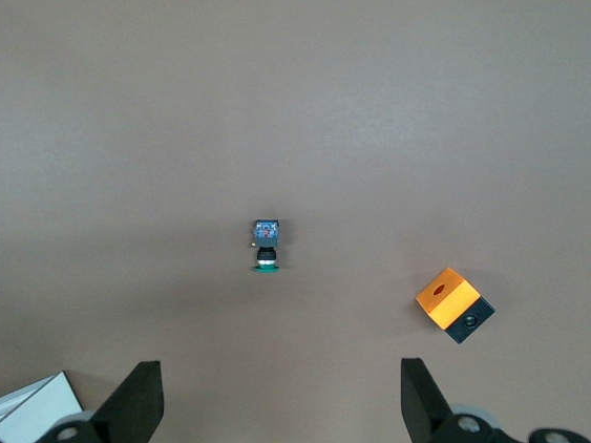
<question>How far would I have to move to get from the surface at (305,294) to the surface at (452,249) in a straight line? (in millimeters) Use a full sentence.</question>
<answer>In the real scene, the surface at (305,294) and the surface at (452,249) are separated by 241 mm, point to point.</answer>
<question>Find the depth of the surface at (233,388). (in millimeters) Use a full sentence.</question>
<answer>In camera coordinates, the surface at (233,388) has a depth of 677 mm.</answer>
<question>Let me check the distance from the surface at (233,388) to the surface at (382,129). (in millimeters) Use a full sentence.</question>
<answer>The Euclidean distance from the surface at (233,388) to the surface at (382,129) measures 482 mm.</answer>
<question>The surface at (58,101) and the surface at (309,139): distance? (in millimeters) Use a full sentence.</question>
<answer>The surface at (309,139) lies at a distance from the surface at (58,101) of about 385 mm.</answer>
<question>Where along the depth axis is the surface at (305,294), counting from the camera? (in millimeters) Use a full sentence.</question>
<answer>In this image, the depth of the surface at (305,294) is roughly 647 mm.</answer>
